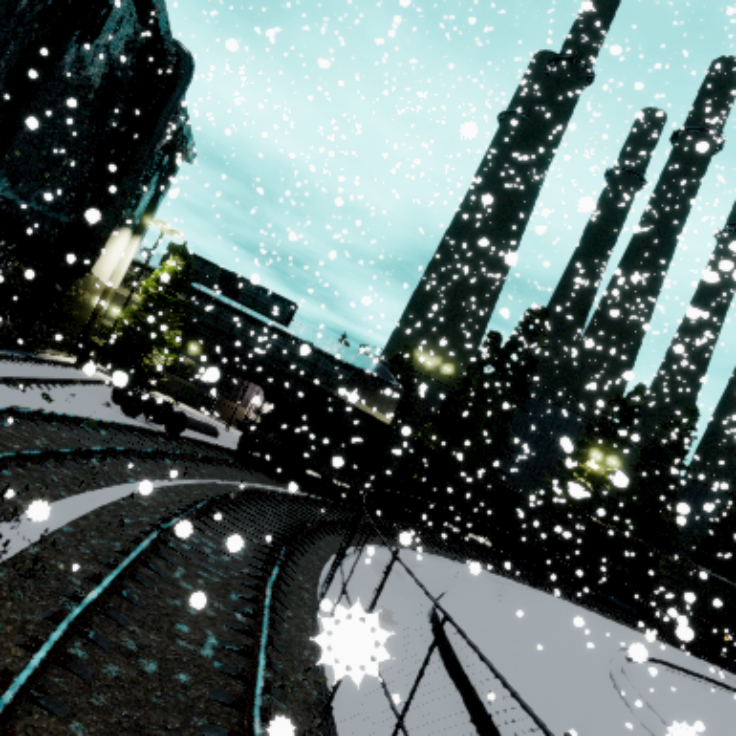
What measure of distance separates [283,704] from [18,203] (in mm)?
21713

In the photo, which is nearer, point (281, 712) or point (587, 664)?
point (281, 712)

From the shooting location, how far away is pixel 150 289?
37.9 meters

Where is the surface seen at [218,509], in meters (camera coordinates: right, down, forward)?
(-3.79, 3.51, 15.05)

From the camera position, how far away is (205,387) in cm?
4233

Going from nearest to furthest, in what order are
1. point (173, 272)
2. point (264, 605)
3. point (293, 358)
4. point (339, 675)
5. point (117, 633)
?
point (339, 675) → point (117, 633) → point (264, 605) → point (173, 272) → point (293, 358)

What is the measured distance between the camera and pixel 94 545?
8.72 metres

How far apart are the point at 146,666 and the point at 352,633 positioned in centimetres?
620

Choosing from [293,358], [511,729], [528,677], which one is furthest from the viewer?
[293,358]

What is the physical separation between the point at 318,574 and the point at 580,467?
1571 inches

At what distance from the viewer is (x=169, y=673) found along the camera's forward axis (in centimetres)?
638

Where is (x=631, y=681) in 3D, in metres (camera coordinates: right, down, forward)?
(7.79, 9.42, 19.81)

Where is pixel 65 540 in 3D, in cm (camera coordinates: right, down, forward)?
(-442, 250, 855)

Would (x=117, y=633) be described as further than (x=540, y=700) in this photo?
No

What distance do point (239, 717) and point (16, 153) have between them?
19707mm

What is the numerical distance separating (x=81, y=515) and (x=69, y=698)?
5.50 meters

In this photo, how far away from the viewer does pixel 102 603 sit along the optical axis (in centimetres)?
691

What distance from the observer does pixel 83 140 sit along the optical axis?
2465 centimetres

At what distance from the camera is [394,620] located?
540 inches

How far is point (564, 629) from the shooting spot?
23789 millimetres

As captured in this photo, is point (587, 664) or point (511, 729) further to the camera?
point (587, 664)

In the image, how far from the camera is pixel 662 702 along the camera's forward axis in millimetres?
20674

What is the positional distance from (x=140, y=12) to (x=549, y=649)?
89.9 ft
